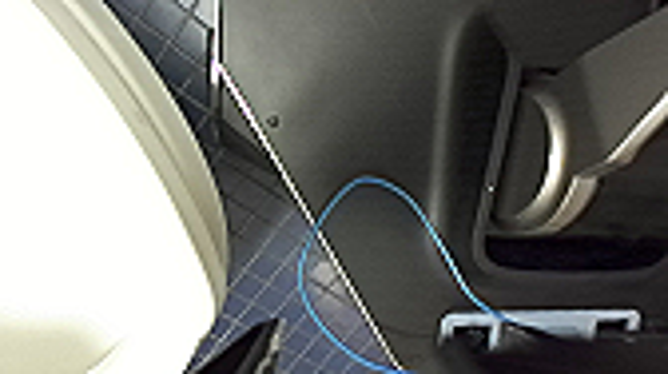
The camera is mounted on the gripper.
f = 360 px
[INFO] which farther the surface at (113, 121) vs the floor at (264, 248): floor at (264, 248)
[INFO] the surface at (260, 208) observed depth (inches): 25.4
[INFO] deeper of the surface at (65, 356) and the surface at (101, 85): surface at (65, 356)
[INFO] the surface at (125, 69) depth from viewpoint (inches): 6.8
[INFO] the floor at (264, 248) distance from the surface at (260, 208) (inches): 3.1
